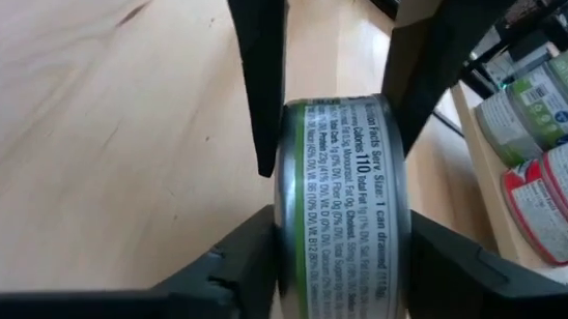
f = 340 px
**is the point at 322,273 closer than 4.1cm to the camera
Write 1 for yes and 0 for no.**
0

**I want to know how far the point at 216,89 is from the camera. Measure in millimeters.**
The point at 216,89 sits about 196mm away.

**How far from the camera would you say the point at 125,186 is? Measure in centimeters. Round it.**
Close to 14cm.

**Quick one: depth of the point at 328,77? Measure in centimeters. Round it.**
It's 28cm away.

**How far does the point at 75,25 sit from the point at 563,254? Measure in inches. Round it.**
Around 13in.

